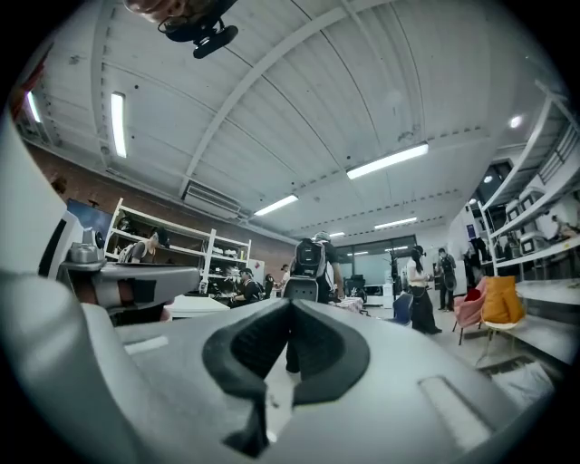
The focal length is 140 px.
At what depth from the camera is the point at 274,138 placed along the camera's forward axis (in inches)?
69.66

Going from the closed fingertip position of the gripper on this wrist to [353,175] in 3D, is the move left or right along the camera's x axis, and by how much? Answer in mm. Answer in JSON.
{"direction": "right", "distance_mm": 942}

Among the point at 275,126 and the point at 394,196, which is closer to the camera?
the point at 275,126

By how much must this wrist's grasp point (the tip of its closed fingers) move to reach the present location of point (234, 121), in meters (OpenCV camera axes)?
(-0.774, -1.544, 1.378)

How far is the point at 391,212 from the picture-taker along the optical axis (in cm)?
336.6

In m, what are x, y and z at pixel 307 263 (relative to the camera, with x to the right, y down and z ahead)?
(0.155, 0.311, 1.294)

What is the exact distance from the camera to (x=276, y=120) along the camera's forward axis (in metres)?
1.512

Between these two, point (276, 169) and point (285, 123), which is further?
point (276, 169)

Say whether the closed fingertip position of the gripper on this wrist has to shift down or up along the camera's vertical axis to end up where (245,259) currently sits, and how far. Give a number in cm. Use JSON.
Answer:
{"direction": "down", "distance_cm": 68.1}

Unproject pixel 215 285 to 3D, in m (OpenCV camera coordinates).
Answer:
(-1.695, 1.217, 2.682)

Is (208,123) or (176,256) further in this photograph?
(176,256)

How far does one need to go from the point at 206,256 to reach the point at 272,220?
95.17 inches

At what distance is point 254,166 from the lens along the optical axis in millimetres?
2308

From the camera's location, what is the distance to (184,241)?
2.750 meters

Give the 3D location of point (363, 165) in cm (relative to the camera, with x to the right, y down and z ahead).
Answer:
(100.6, -91.8, 166.4)

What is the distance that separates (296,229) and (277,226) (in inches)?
29.53

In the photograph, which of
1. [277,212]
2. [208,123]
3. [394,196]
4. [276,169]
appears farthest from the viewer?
[277,212]

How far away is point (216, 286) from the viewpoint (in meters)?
2.691

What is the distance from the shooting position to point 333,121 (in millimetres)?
1472

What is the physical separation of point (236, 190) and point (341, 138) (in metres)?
2.407

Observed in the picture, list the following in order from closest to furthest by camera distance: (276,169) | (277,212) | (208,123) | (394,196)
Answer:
(208,123) → (276,169) → (394,196) → (277,212)

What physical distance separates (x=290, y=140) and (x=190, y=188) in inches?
94.51

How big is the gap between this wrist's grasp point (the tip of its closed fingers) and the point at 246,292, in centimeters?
291.4

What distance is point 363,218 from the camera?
3.826 metres

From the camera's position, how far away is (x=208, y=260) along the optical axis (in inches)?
101.84

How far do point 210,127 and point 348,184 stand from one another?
263.8cm

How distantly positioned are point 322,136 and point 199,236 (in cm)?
309.8
